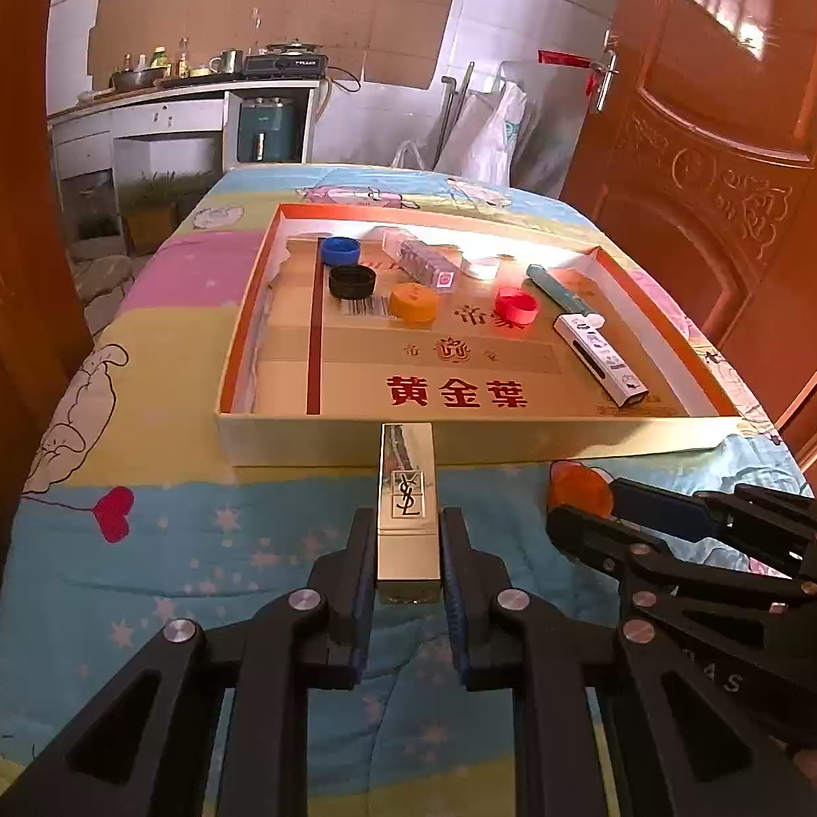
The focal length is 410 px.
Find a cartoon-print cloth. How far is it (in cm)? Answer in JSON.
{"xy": [137, 527], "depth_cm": 13.3}
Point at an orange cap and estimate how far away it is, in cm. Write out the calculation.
Pixel: (412, 303)
Opposite edges: (389, 295), (437, 310)
Span in the image = sqrt((437 - 389)^2 + (310 - 295)^2) = 50 px
True span ≈ 3.0 cm
Depth = focal length * true span / span in the image = 410 * 3.0 / 50 = 24.6 cm
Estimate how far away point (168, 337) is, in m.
0.206
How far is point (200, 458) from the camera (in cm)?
16.1
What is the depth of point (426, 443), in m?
0.135
